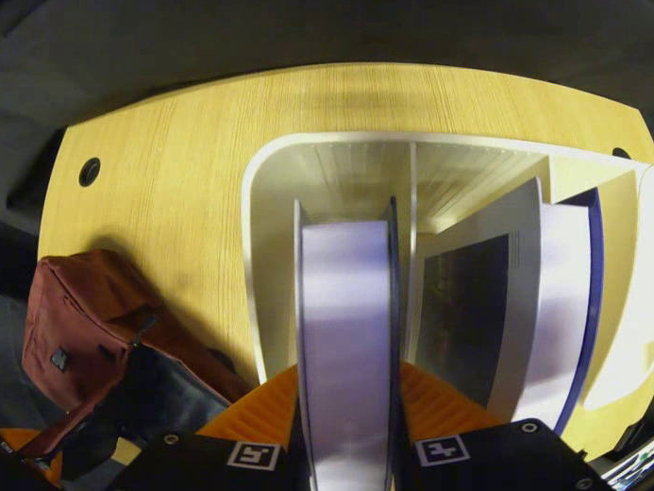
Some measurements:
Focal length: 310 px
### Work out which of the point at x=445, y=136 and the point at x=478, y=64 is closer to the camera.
the point at x=445, y=136

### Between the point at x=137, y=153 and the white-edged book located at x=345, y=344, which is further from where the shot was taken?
the point at x=137, y=153

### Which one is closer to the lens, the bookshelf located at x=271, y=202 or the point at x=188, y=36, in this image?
the bookshelf located at x=271, y=202

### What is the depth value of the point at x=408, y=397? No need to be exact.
103 mm

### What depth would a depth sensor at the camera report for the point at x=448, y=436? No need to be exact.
68 mm

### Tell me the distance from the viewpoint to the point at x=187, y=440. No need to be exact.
67 mm

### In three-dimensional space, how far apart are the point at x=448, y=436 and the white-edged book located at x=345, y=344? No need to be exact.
53 mm

